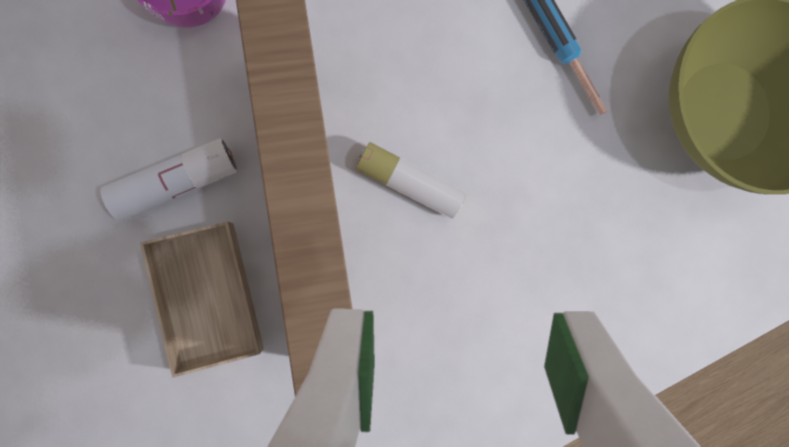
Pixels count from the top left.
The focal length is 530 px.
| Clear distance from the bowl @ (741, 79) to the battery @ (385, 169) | 127 mm |
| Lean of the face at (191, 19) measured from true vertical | 5° |
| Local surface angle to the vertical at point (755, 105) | 90° |
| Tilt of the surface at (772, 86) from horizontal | 42° |
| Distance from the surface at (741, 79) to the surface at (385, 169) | 243 mm |
